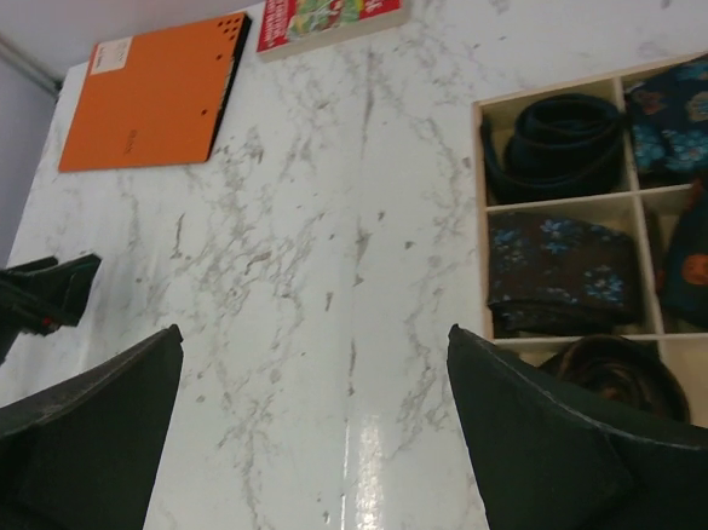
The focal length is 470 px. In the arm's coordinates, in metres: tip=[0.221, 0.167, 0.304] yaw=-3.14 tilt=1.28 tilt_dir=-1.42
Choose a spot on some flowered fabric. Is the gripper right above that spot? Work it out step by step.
Flowered fabric: pixel (668, 104)
Going straight down, the gripper lands at: (468, 418)
Error right in the image ≈ 0.178 m
Error up in the image ≈ 0.205 m
Image right, in the arm's axes = (cos(yaw), sin(yaw)) = (cos(-3.14), sin(-3.14)) = (-1.000, -0.002)
Image up, in the arm's axes = (-sin(yaw), cos(yaw)) = (0.002, -1.000)
Move = error right · image right + error up · image up = 0.178 · (-1.000, -0.002) + 0.205 · (0.002, -1.000) = (-0.178, -0.205) m
Goal = tip + move = (0.221, 0.167) + (-0.178, -0.205) = (0.043, -0.038) m
Distance to move = √((-0.178)² + (-0.205)²) = 0.271 m
Lined up (within 0.02 m)? 0.271 ≥ 0.02, so no
